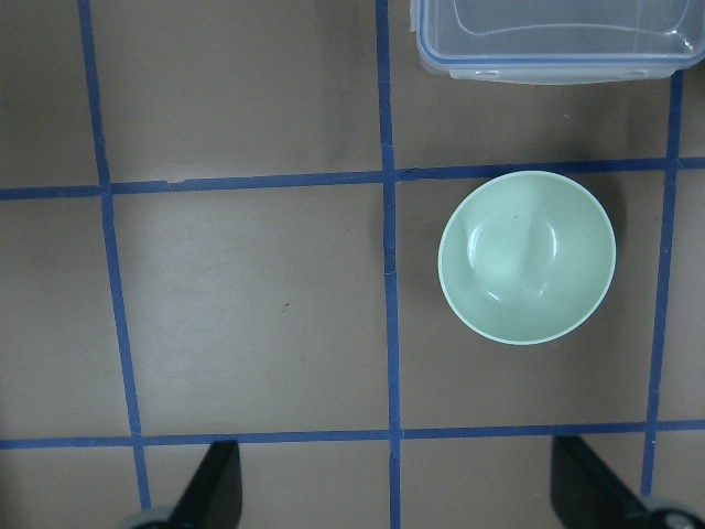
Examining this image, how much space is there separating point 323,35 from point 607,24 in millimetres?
210

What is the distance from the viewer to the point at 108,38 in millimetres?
422

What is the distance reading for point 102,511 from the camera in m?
0.504

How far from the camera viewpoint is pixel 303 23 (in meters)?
0.415

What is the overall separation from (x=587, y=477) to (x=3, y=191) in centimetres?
50.1

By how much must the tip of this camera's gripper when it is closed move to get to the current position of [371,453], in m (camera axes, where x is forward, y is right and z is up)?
(0.324, 0.004, -0.121)

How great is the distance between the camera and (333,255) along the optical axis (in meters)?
0.449

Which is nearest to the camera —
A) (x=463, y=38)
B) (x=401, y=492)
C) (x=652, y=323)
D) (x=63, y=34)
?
(x=463, y=38)

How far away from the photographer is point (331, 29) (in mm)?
415

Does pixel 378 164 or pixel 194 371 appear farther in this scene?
pixel 194 371

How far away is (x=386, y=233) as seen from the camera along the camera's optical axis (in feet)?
1.460

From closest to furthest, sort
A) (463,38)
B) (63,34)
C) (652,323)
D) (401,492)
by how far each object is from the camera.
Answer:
(463,38) → (63,34) → (652,323) → (401,492)

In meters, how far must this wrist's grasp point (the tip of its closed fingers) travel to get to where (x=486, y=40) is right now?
0.288

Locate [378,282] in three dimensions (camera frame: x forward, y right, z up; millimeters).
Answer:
(453, 21, -16)

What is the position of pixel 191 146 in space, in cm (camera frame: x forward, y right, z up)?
(43.6, -13.9, 10.1)

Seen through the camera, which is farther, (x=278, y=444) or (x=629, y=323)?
(x=278, y=444)

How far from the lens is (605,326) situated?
455 mm

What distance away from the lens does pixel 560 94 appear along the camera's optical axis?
42.0 centimetres

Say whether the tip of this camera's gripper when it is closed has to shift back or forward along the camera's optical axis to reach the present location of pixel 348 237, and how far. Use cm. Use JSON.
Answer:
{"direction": "forward", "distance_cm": 28.6}

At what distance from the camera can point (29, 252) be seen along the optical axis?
0.456 meters

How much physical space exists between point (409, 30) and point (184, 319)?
0.314m

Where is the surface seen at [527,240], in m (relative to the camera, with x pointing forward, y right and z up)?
(0.440, 0.148, 0.020)

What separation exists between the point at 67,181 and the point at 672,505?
629 mm

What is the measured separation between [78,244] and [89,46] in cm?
16.7

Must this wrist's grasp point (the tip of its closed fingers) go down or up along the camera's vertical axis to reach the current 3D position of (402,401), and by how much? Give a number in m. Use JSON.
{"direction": "down", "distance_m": 0.069}

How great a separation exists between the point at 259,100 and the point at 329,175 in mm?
85
